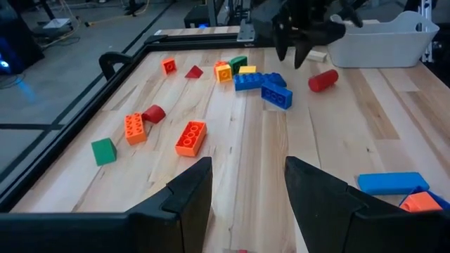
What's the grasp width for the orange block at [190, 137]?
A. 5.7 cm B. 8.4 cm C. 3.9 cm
C
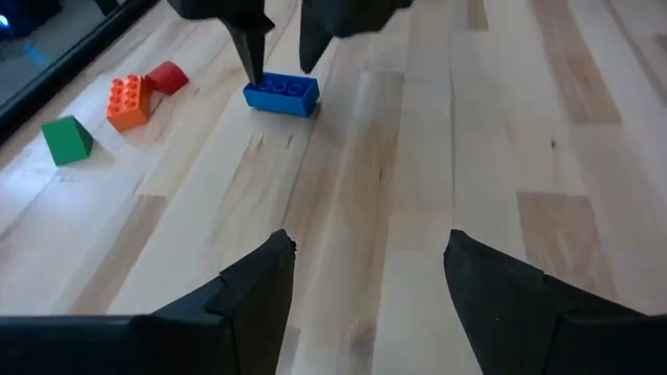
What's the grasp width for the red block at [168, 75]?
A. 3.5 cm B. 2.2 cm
A
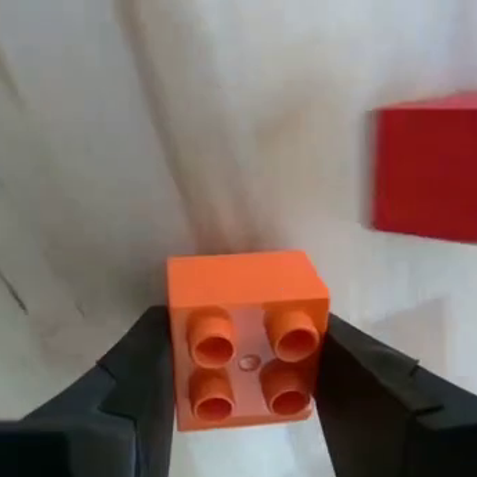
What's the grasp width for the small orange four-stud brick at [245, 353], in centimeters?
2.9 cm
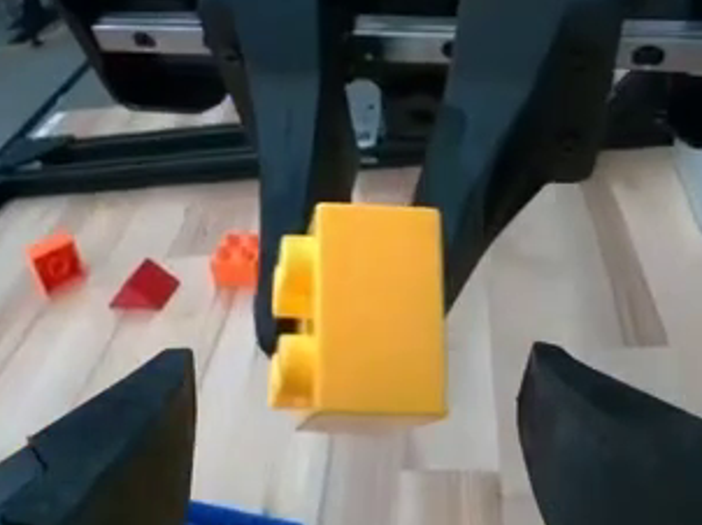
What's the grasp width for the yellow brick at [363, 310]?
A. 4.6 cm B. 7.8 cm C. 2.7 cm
C
